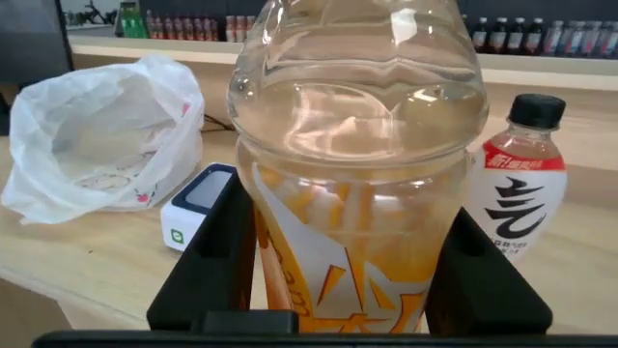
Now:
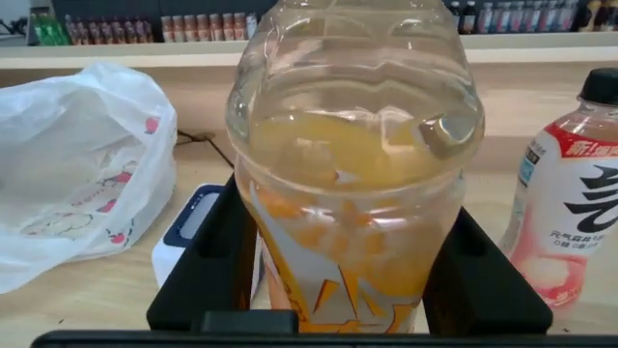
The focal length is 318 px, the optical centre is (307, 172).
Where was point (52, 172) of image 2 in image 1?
[108, 141]
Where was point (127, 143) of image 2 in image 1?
[169, 125]
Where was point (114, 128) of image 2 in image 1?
[158, 110]
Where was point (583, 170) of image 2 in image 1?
[498, 180]
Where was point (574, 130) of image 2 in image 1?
[499, 146]
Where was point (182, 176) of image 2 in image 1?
[206, 157]
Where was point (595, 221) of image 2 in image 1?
[510, 228]
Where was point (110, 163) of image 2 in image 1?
[153, 140]
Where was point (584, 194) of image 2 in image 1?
[498, 202]
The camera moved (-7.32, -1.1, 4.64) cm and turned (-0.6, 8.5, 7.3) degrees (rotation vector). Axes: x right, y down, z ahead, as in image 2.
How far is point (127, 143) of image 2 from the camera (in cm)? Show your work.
In image 1: (169, 125)
Lens distortion: small
Corrected for the turn = (169, 125) rotated by (0.6, -8.5, -7.3) degrees = (103, 140)
Shift in x = 103 - 127 = -24 px
Pixels from centre = 103 - 307 = -204 px
Depth = (focal length × move right - pixels from centre × move ahead) / shift = (318 × (-7.32) - (-204) × 4.64) / (-24) = (-2327.76 - (-946.56)) / (-24) = -1381.2 / (-24) = 57.6 cm
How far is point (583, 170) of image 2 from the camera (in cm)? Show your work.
In image 1: (498, 180)
Lens distortion: small
Corrected for the turn = (498, 180) rotated by (0.6, -8.5, -7.3) degrees = (438, 156)
Shift in x = 438 - 583 = -145 px
Pixels from centre = 438 - 307 = 131 px
Depth = (focal length × move right - pixels from centre × move ahead) / shift = (318 × (-7.32) - 131 × 4.64) / (-145) = (-2327.76 - 607.84) / (-145) = -2935.6 / (-145) = 20.2 cm
